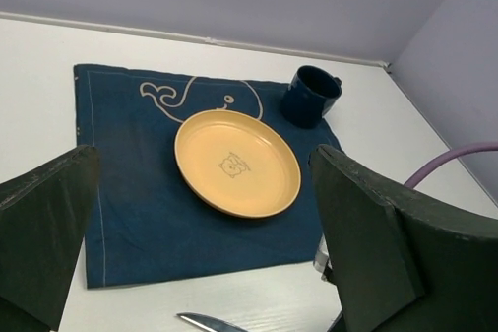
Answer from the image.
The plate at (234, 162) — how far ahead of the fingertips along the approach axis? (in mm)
About 227 millimetres along the axis.

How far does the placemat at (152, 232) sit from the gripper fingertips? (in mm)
350 millimetres away.

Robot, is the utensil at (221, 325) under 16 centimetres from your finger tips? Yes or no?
No

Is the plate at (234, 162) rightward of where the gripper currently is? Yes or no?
Yes

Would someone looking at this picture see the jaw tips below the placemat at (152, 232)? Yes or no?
No.

